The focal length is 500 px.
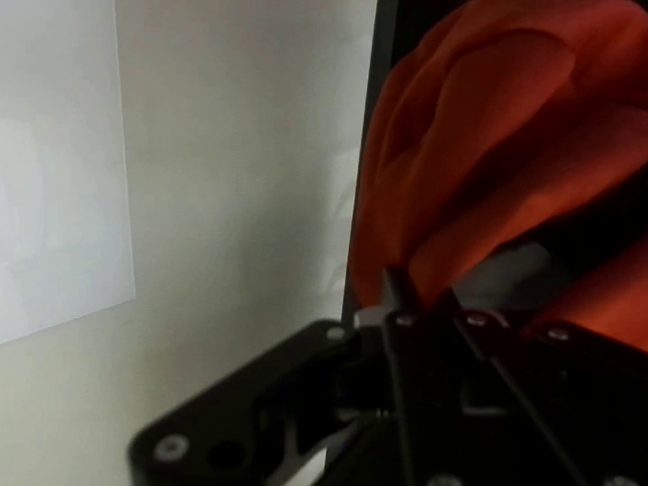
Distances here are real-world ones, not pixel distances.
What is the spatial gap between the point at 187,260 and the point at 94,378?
0.330m

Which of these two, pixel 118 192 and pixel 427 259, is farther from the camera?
pixel 118 192

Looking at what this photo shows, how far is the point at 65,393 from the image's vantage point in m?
1.063

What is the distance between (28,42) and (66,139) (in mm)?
163

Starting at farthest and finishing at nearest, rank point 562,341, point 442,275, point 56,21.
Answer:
point 56,21, point 442,275, point 562,341

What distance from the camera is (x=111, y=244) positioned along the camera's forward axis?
39.81 inches

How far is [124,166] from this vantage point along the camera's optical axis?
0.974m

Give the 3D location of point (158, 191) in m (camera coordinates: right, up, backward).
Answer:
(-0.352, 0.110, -1.053)

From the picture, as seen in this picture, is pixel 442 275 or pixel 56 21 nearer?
pixel 442 275

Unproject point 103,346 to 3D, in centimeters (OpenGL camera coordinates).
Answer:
(-48.6, -22.9, -108.9)

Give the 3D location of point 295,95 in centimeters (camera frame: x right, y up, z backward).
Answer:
(-7.0, 36.8, -123.7)

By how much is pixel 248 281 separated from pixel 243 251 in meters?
0.105

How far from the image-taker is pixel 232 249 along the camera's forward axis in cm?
128.1

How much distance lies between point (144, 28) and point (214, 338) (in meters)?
0.792

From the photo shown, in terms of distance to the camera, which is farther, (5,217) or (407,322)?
(5,217)

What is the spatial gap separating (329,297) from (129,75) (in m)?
1.040

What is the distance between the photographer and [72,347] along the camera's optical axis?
3.387 ft

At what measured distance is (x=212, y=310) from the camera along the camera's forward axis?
1304 mm

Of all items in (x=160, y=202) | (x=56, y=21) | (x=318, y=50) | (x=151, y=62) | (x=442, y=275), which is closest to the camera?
(x=442, y=275)

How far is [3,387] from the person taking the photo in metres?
0.952

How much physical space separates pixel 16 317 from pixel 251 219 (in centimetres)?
57.2

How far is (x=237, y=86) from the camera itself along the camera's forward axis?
1.103 meters

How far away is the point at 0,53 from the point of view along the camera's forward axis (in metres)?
0.751
